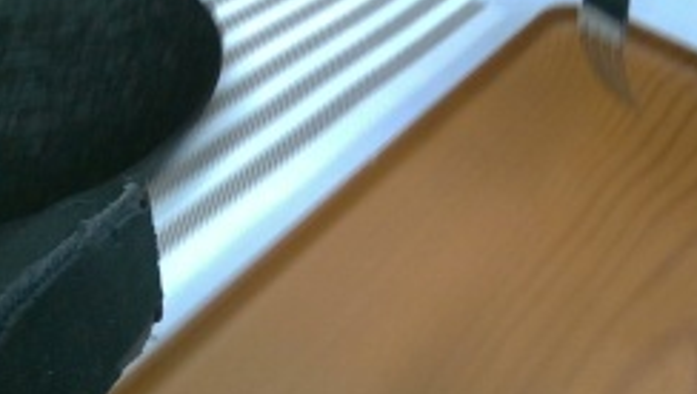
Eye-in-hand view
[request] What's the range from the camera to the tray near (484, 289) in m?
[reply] I'd estimate 0.239m.
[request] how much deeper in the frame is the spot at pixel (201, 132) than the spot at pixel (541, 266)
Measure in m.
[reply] Close to 0.046m.
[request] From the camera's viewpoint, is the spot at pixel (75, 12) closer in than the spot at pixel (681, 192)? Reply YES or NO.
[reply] NO
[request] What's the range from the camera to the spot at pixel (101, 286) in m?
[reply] About 0.076m from the camera.
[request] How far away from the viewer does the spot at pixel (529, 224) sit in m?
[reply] Depth: 0.260m.
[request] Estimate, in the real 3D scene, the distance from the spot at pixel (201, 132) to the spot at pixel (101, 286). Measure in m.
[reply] I get 0.223m.
